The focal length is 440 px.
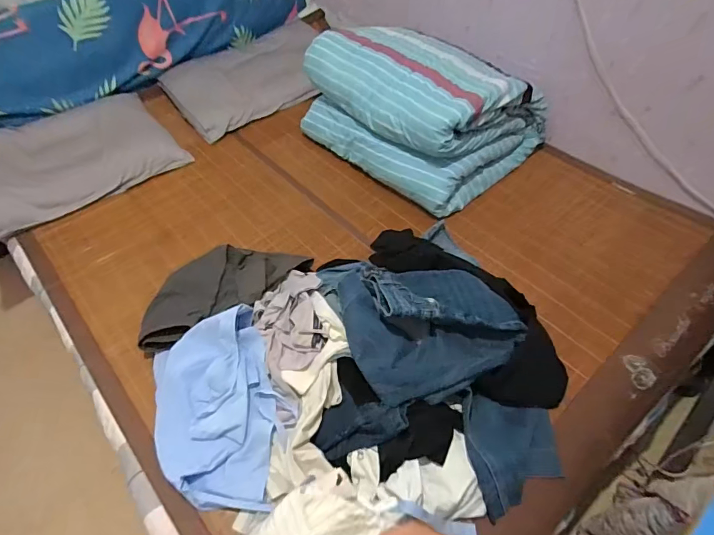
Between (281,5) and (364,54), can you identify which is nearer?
(364,54)

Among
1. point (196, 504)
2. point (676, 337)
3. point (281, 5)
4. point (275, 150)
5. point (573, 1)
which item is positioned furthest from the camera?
point (281, 5)

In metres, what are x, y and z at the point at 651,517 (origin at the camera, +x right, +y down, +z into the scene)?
(0.568, 0.482, 0.838)

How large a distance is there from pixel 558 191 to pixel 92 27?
5.469 feet

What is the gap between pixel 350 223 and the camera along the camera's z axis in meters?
1.35

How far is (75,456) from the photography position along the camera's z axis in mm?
1286

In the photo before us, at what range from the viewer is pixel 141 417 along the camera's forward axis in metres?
0.92

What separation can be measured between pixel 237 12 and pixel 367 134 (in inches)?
36.62

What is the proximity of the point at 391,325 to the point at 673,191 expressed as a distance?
3.296 ft

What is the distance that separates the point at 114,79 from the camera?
5.275ft

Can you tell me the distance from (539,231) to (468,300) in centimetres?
43.1

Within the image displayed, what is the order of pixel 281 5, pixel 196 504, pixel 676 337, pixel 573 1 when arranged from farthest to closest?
1. pixel 281 5
2. pixel 573 1
3. pixel 676 337
4. pixel 196 504

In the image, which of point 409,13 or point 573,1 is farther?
point 409,13

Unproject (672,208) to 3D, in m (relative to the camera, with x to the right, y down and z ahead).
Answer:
(0.929, -0.174, 1.282)

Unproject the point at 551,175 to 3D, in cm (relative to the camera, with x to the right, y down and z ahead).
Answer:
(64.4, -30.3, 144.0)

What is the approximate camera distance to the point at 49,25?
143.2 centimetres

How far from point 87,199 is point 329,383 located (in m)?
1.07

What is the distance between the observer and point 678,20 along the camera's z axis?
111.4 centimetres

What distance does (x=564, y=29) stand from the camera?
133.1cm

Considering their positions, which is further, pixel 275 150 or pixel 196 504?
pixel 275 150

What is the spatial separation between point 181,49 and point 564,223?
1538 mm

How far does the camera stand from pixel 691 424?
52.62 inches

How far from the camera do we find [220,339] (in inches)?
36.67
